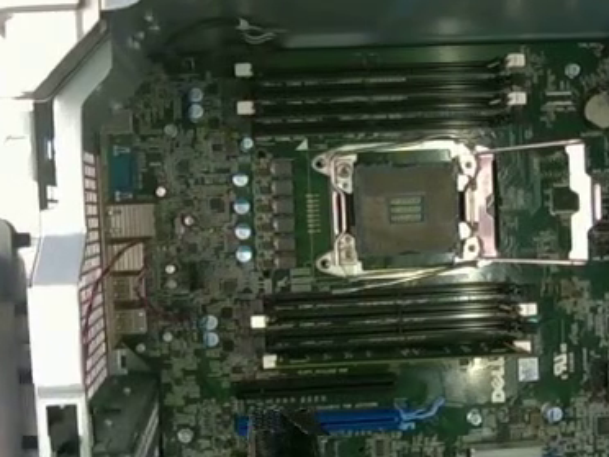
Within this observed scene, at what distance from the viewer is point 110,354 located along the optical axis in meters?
0.322

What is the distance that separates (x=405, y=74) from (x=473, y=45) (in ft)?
0.136

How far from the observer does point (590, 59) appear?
37.6 cm

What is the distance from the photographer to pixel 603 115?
0.373 meters

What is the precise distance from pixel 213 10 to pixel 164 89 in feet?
0.285

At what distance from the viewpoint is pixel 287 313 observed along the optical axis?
354 millimetres

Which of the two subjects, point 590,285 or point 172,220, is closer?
point 172,220

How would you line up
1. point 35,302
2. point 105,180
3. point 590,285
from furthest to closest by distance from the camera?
point 590,285, point 105,180, point 35,302

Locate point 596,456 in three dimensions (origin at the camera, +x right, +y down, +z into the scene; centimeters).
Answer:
(16.8, 13.2, 38.3)

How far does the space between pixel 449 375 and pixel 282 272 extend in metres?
0.112

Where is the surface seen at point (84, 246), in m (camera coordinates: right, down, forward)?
(-0.075, 0.006, 0.213)

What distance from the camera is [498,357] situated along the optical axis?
0.372 meters

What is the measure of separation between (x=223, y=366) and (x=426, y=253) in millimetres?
130

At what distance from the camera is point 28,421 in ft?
1.196

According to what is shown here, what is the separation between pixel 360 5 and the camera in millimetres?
284

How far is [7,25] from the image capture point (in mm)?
206

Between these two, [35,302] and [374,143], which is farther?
[374,143]

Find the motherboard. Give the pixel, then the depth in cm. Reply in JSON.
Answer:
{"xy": [421, 210], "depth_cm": 36.6}
